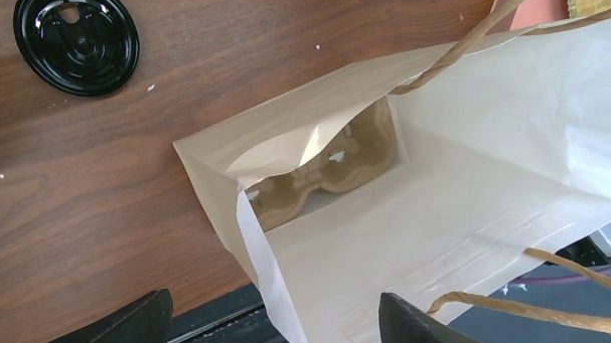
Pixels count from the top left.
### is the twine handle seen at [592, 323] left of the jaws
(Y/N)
N

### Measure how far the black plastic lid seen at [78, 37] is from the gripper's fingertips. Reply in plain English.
The separation between the fingertips and the black plastic lid seen at [78, 37] measures 31.1 centimeters.

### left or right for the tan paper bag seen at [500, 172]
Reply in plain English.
To center on the tan paper bag seen at [500, 172], the arm must translate right.

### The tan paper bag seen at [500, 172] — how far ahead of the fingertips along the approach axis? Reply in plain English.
The approach-axis offset between the TCP and the tan paper bag seen at [500, 172] is 15.1 centimeters.

